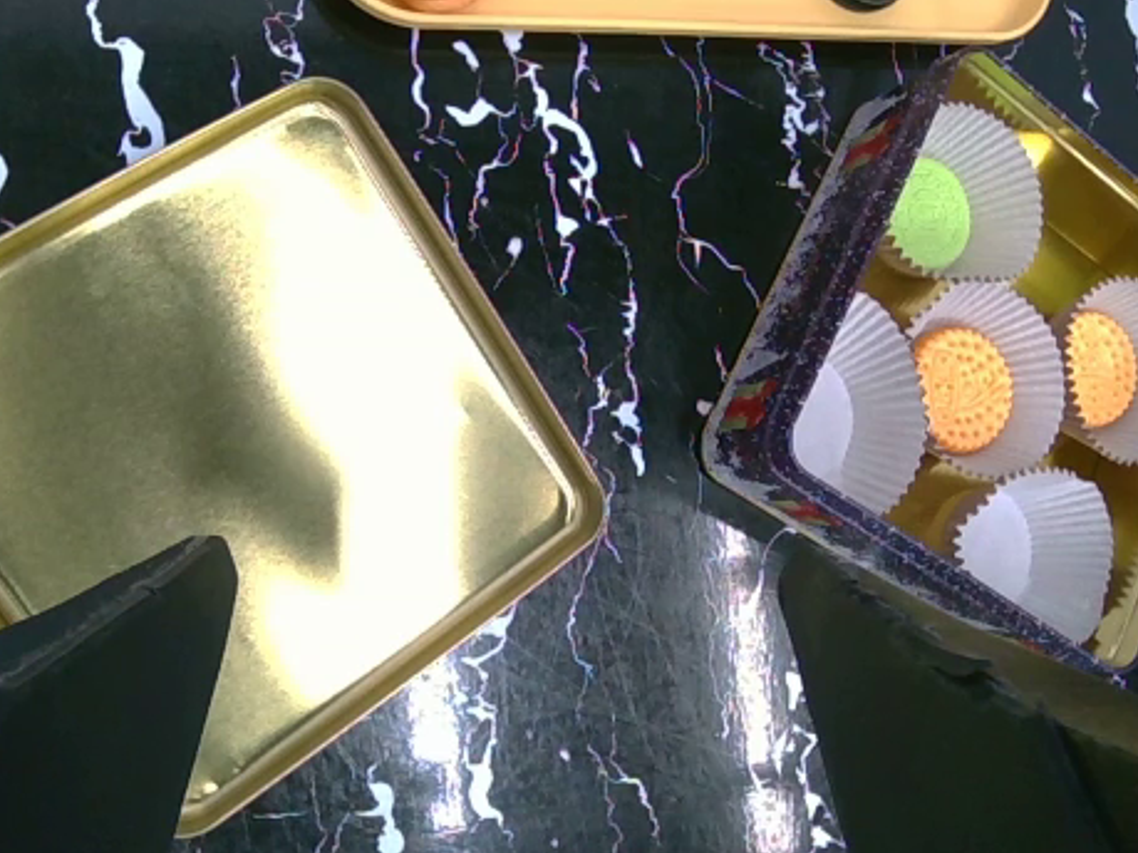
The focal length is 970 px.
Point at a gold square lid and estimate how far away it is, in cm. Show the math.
Pixel: (221, 437)
Endpoints: (61, 207), (401, 683)
Apparent size = √((401 − 61)² + (683 − 207)²) = 585 px
Physical size ≈ 17.9 cm
Depth = focal length × physical size ÷ apparent size = 970 × 17.9 ÷ 585 = 29.7 cm
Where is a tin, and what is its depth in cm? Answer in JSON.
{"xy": [779, 462], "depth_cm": 30.7}
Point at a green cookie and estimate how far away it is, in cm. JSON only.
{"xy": [930, 214], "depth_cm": 37.2}
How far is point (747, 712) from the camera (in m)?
0.355
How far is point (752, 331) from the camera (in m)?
0.356
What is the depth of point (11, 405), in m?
0.283
